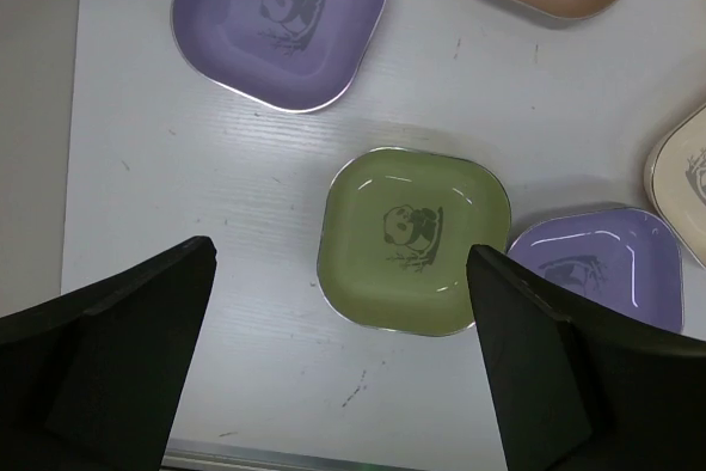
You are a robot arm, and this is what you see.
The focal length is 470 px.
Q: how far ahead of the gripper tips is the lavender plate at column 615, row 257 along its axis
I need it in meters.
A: The lavender plate at column 615, row 257 is 0.133 meters ahead.
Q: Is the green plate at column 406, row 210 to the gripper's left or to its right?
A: Easy: right.
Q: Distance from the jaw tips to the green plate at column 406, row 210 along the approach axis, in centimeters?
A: I'd say 15.8 centimeters.
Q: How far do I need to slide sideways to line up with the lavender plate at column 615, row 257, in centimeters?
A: Close to 22.6 centimeters right.
